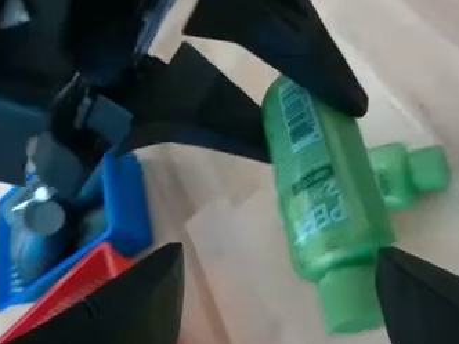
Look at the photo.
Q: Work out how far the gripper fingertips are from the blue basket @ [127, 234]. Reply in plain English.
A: The separation between the fingertips and the blue basket @ [127, 234] measures 9.4 inches.
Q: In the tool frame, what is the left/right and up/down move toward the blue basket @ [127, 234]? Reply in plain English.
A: The sideways and vertical offset from the gripper's axis to the blue basket @ [127, 234] is 3.7 inches to the left and 3.6 inches down.
